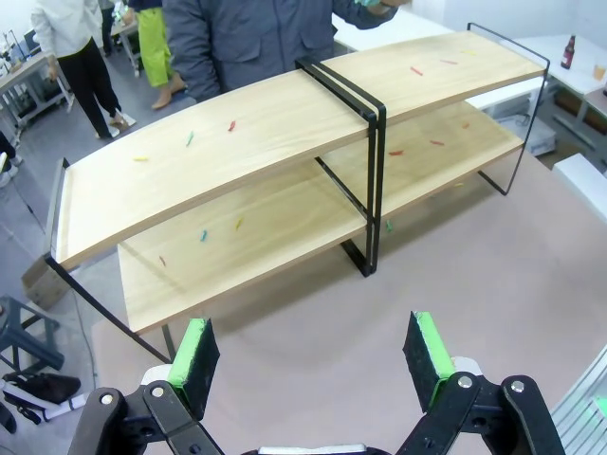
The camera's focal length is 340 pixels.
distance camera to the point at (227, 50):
29.0in
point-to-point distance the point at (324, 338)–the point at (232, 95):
16.8in
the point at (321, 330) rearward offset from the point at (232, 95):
4.8in
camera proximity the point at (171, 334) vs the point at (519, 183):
the point at (171, 334)
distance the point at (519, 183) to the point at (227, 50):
31.2in
